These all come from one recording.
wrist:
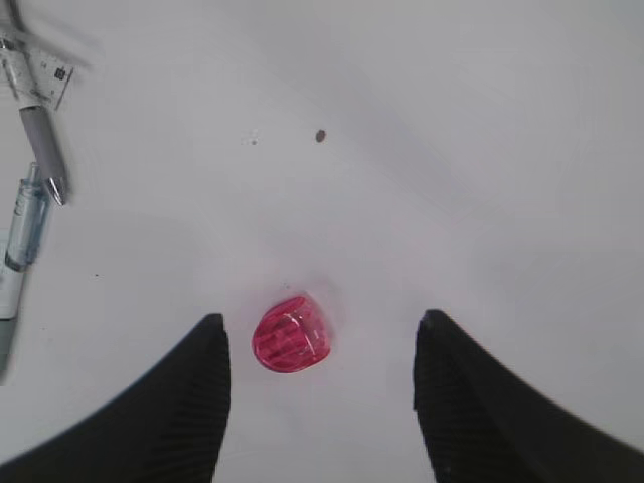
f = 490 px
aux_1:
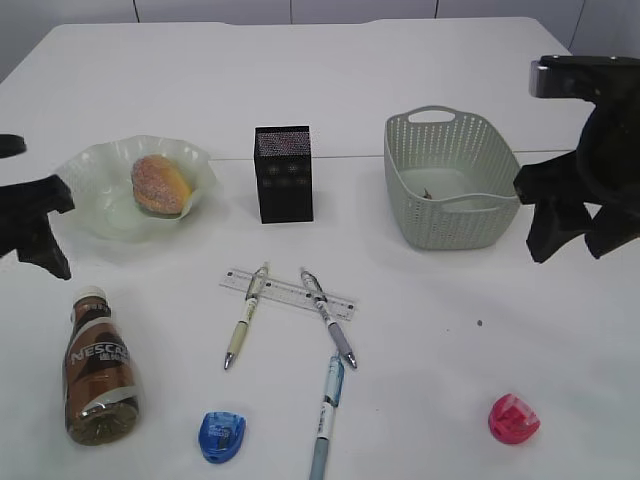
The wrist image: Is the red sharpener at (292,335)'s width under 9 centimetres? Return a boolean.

true

